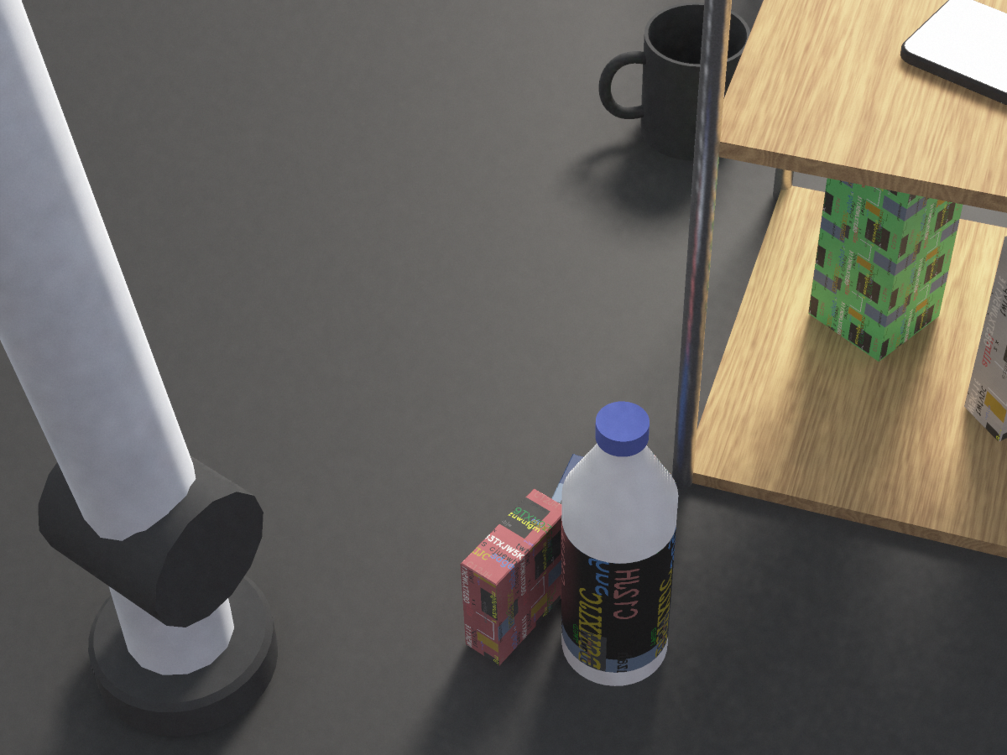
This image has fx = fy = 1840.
the spot at pixel <925, 216> depth (from camera) (cm): 124
the box at <513, 577> depth estimate (cm): 112
deeper of the spot at pixel <307, 216> and the bottle at <618, 553>: spot at pixel <307, 216>
proximity winner the spot at pixel <581, 588> vs the spot at pixel <817, 181>: spot at pixel <581, 588>
3D dist the spot at pixel <581, 588> to the bottle at <618, 553> (cm): 5
camera depth of the spot at pixel <267, 518> (cm): 125
measured distance the box at <513, 577> to the spot at pixel <777, 384> (cm): 29
straight-line distance the spot at pixel <925, 216> to the spot at pixel <267, 518> (cm): 49
